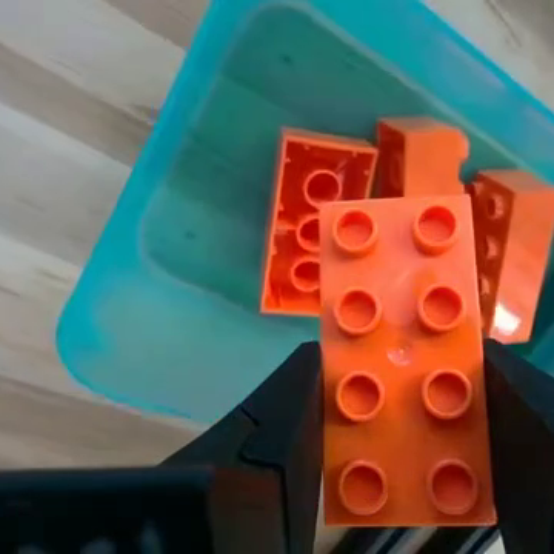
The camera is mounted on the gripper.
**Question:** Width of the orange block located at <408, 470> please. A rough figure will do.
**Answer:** 1 inch

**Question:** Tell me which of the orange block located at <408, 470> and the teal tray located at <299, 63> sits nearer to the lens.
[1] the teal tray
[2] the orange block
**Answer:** 2

